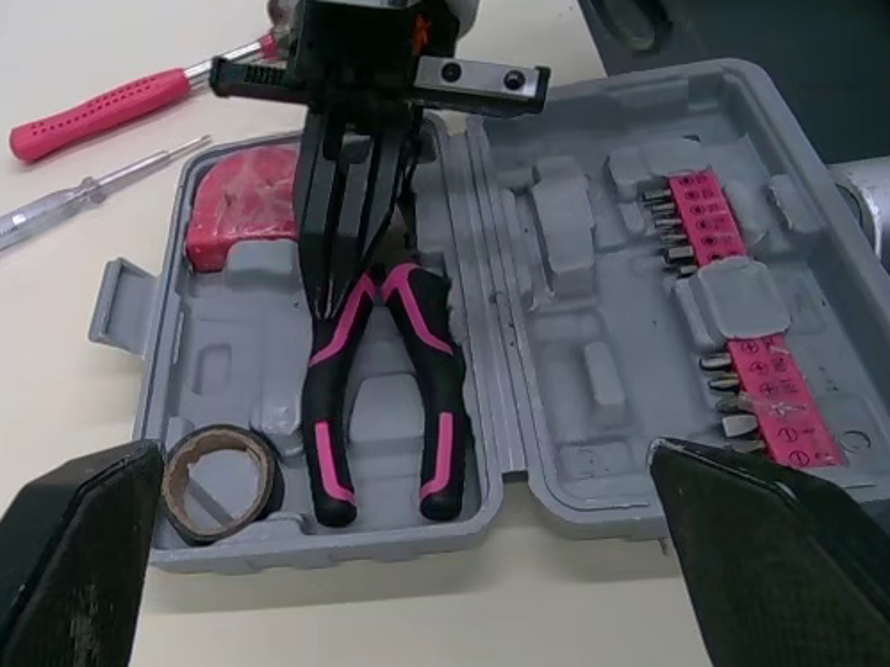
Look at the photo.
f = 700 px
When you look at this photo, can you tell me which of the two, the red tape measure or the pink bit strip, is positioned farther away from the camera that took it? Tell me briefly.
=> Probably the red tape measure.
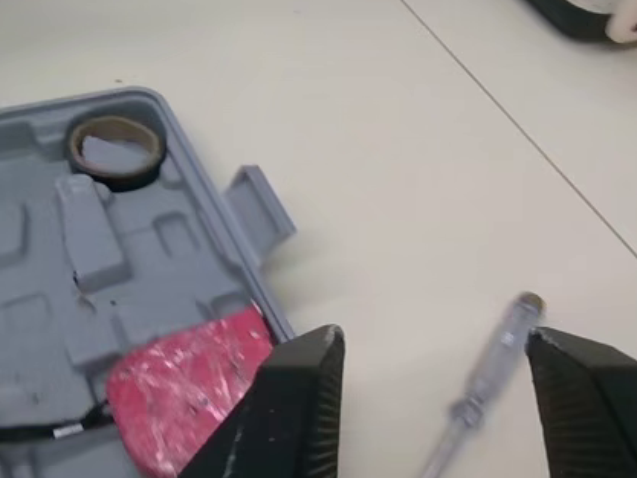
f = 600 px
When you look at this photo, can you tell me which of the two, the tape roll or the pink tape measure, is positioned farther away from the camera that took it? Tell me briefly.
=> Probably the tape roll.
